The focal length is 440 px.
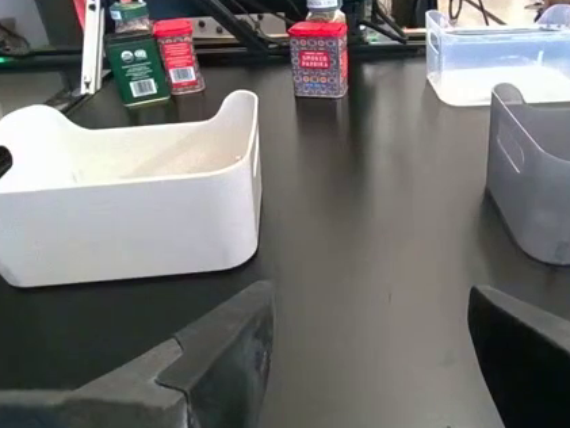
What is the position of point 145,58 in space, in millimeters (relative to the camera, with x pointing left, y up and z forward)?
(170, 191, 570)

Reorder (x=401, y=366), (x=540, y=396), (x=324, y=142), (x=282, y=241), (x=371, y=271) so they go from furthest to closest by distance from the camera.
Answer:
(x=324, y=142) → (x=282, y=241) → (x=371, y=271) → (x=401, y=366) → (x=540, y=396)

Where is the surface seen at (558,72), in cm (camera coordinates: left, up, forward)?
(-32.0, 16.6, 48.5)

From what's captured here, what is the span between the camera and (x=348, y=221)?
343 mm

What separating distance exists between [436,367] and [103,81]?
2.104 ft

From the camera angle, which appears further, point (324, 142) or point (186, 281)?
point (324, 142)

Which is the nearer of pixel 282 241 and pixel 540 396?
pixel 540 396

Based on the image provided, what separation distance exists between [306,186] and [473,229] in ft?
0.482

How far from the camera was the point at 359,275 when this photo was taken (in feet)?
0.955

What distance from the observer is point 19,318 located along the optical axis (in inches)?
11.60

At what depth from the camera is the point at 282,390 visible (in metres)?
0.228

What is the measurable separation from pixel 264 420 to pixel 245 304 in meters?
0.147

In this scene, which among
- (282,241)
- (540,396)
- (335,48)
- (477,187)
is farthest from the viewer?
(335,48)

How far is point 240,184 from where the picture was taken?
273mm

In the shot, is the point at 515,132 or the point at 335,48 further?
the point at 335,48

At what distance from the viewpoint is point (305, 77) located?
1.777 feet

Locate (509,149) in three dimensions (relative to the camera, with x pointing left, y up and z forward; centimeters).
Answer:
(-15.9, 4.6, 29.6)

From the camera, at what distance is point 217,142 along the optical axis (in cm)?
38.3

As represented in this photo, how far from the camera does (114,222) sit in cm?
27.7

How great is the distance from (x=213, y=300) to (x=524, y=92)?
0.443m

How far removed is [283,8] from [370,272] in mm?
829

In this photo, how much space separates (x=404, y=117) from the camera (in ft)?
1.641

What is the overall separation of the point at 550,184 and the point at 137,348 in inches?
10.33
